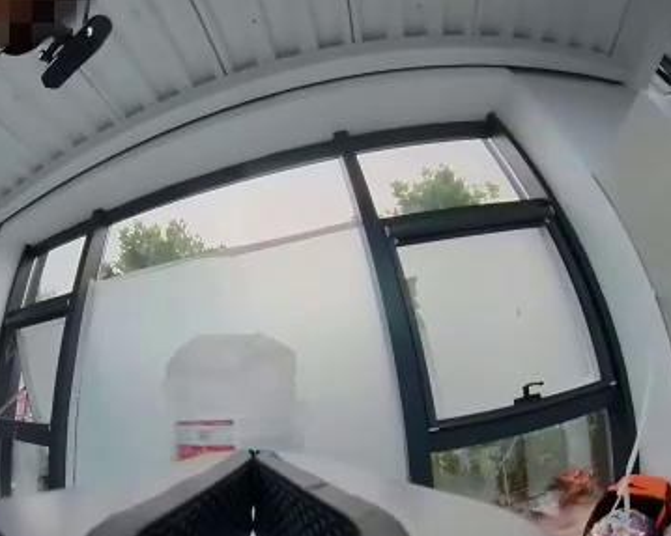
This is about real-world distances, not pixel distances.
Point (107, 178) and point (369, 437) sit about 1911mm from each other.
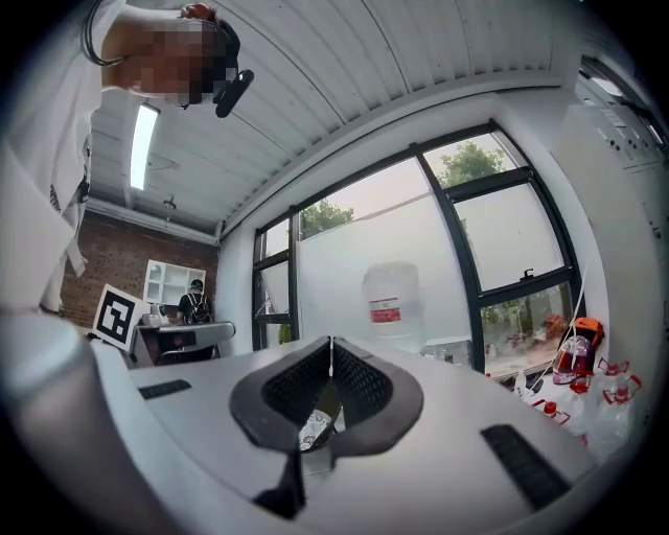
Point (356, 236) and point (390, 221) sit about 346mm from each other.
